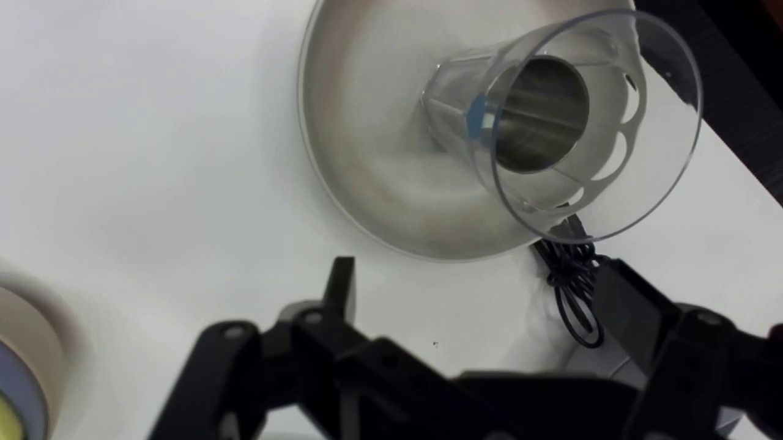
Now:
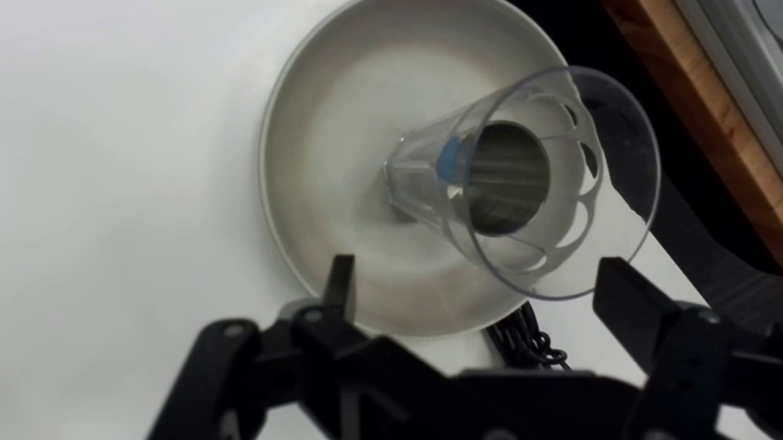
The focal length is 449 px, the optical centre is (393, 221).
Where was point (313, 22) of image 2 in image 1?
out of view
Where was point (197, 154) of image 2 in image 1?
[242, 104]
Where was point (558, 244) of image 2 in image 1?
[594, 177]
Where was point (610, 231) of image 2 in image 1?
[651, 162]
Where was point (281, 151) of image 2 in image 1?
[318, 96]
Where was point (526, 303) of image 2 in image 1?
[569, 218]
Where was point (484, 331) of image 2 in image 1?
[530, 246]
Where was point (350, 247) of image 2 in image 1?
[394, 179]
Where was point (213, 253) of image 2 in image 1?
[271, 194]
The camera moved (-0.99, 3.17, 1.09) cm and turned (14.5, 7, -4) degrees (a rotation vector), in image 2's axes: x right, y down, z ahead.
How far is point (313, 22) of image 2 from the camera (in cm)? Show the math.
Match in image 1: out of view, so can't triangulate
Depth ≈ 29.5 cm
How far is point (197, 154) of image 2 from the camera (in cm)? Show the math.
Match in image 1: (242, 104)
Lens distortion: small
Without the rotation = (242, 104) rotated by (-14.5, -7, 4) degrees = (190, 205)
Disparity in y = 205 − 154 = 51 px
Pixels from centre = 205 − 221 = -16 px
Depth = (focal length × move down − pixels from centre × move ahead) ÷ disparity = (449 × 3.17 − (-16) × 1.09) ÷ 51 = (1423.33 − (-17.44)) ÷ 51 = 1440.77 ÷ 51 = 28.3 cm
